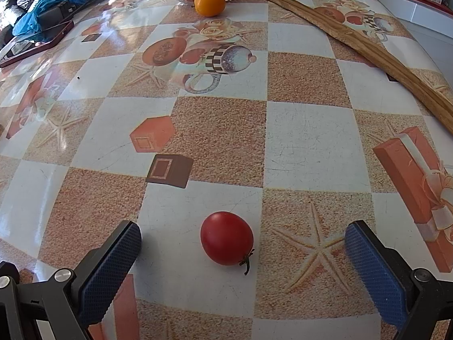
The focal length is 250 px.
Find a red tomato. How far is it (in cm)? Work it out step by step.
Pixel: (227, 236)
Endpoints: (200, 228), (252, 248)
Size in the image = √((252 − 200)² + (248 − 228)²) = 56 px
Real size ≈ 2.3 cm
Depth = focal length × real size ÷ size in the image = 250 × 2.3 ÷ 56 = 10.3 cm
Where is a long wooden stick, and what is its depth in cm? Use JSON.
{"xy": [441, 107], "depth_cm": 14.6}
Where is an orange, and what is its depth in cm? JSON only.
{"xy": [209, 2], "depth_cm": 23.7}
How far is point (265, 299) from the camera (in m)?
0.095
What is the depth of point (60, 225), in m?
0.112
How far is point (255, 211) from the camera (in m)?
0.121
